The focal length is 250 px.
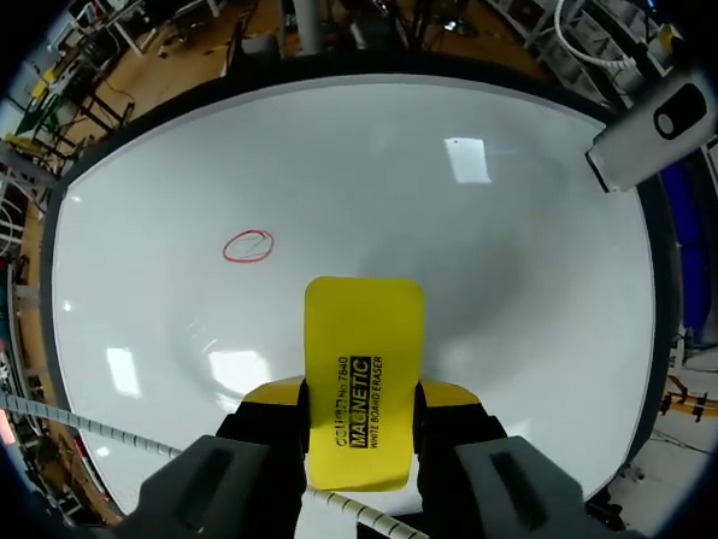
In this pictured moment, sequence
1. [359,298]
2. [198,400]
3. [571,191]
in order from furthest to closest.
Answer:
[571,191], [198,400], [359,298]

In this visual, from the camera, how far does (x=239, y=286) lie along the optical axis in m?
0.165

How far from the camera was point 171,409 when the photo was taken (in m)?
0.152

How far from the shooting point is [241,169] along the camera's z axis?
176 millimetres

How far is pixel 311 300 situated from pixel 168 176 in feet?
0.670

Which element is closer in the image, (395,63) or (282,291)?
(282,291)

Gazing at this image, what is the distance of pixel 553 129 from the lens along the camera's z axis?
0.619 feet

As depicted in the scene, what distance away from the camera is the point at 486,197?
0.176 meters

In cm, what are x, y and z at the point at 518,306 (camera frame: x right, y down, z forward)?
(12.2, 2.9, 16.6)

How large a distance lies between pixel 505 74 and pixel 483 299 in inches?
10.61

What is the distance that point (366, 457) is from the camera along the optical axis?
0.276 feet

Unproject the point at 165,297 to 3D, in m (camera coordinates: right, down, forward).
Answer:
(-0.158, 0.022, 0.163)

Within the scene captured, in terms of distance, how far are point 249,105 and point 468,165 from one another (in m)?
0.200

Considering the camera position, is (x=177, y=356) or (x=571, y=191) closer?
(x=177, y=356)

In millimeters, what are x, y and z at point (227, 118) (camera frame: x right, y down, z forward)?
(-122, -139, 182)

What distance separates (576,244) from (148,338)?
396 mm

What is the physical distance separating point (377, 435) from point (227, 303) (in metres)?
0.135

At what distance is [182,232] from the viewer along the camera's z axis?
169 millimetres

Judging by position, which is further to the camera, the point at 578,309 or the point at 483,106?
the point at 483,106

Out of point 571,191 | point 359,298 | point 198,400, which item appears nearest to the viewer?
point 359,298

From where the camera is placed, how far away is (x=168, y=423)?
14.9cm

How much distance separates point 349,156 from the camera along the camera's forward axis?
17.7 cm

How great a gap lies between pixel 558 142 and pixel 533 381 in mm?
243
